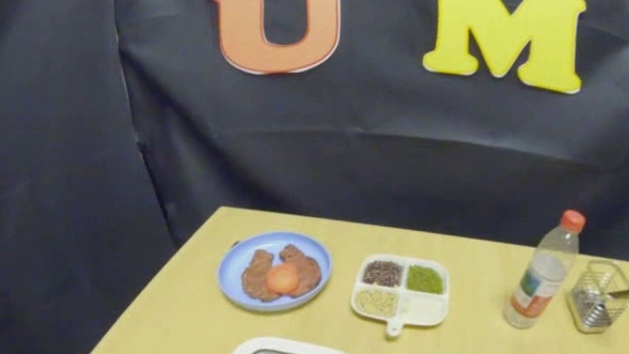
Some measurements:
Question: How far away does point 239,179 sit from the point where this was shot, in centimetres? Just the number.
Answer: 86.9

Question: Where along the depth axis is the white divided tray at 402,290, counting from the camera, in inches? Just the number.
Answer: 20.4

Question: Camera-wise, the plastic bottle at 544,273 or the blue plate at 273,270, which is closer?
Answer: plastic bottle

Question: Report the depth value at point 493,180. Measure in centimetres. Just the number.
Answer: 73.0

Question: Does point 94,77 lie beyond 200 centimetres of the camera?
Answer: No

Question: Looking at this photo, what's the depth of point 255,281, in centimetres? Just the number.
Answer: 54.2

